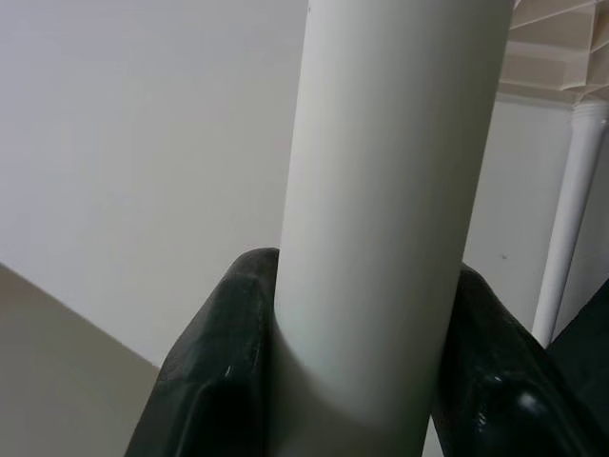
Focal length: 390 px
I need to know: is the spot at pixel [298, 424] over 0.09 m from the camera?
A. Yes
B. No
B. No
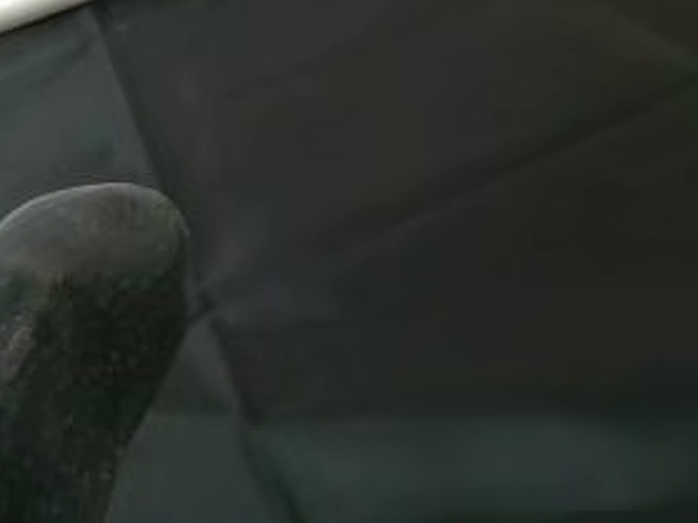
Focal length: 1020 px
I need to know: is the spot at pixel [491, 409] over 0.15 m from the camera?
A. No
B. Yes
B. Yes
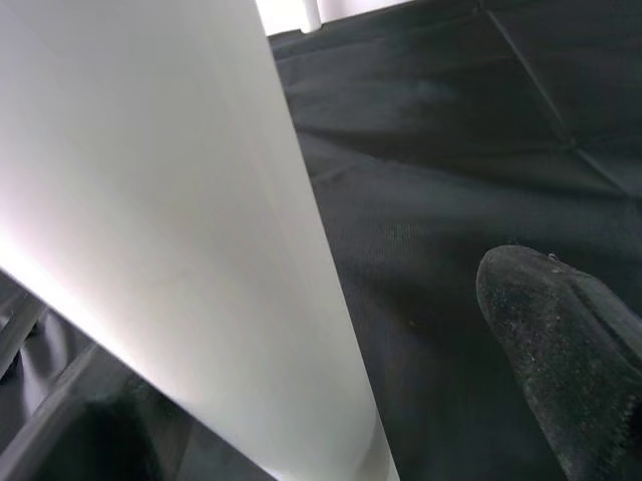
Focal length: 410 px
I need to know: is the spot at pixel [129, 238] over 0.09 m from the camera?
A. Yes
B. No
B. No
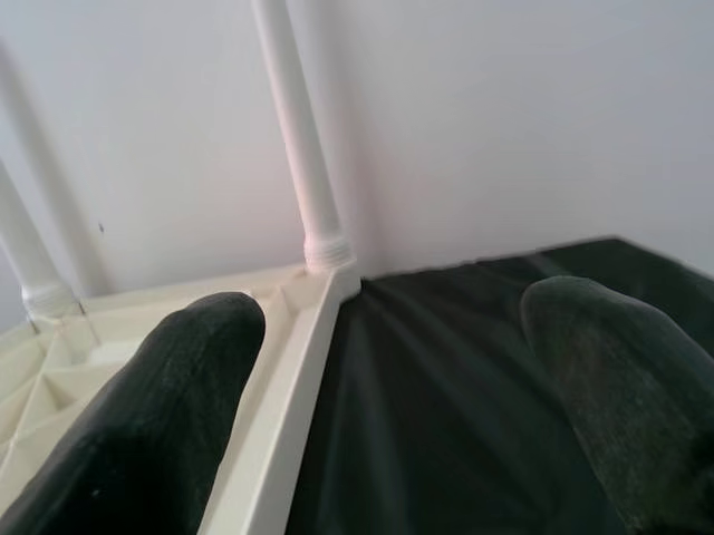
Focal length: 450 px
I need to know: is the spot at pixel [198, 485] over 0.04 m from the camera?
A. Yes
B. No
A. Yes
